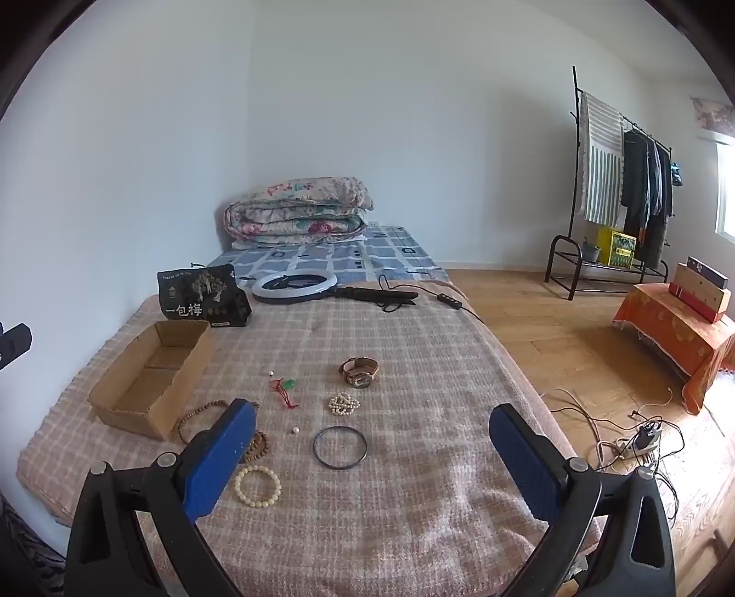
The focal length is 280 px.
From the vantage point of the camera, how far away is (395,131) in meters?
1.533

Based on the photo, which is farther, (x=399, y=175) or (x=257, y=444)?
(x=399, y=175)

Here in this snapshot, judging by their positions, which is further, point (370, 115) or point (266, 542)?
point (370, 115)

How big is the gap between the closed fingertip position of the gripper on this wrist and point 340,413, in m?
0.284

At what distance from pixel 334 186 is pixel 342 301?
78.5cm

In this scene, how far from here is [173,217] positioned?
0.852 m

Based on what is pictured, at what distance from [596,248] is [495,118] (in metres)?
1.167

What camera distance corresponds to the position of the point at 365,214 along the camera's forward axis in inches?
53.09

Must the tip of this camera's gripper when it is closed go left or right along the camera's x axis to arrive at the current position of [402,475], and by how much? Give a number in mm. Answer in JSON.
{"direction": "right", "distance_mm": 37}

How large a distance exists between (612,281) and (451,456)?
272.0 cm

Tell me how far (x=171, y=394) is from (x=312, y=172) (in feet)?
5.500

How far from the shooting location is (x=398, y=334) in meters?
0.584

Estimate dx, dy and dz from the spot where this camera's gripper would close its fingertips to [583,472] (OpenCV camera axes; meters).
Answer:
(0.061, 0.008, -0.074)

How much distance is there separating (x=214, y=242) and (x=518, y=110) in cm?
218.9

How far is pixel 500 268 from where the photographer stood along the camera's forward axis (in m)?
2.024

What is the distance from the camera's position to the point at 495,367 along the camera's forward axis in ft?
1.547

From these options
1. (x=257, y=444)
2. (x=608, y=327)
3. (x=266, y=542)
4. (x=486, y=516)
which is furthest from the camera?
(x=608, y=327)

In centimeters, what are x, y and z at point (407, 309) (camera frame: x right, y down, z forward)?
(9.2, -2.4, 69.0)

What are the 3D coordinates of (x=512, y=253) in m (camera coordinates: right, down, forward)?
(1.114, -0.511, 1.972)

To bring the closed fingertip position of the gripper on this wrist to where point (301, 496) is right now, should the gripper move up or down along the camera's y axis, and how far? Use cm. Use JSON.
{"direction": "down", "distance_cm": 16.8}

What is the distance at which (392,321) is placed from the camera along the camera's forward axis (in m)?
0.630

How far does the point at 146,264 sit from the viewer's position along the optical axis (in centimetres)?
71.8

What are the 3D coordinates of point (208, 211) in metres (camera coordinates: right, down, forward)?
(-0.781, -0.519, 1.137)

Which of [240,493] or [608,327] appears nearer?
[240,493]

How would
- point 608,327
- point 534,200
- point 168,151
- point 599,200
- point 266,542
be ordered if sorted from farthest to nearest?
1. point 534,200
2. point 599,200
3. point 608,327
4. point 168,151
5. point 266,542

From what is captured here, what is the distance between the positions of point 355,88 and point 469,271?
152.5 centimetres

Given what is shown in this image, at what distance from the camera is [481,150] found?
5.230 ft
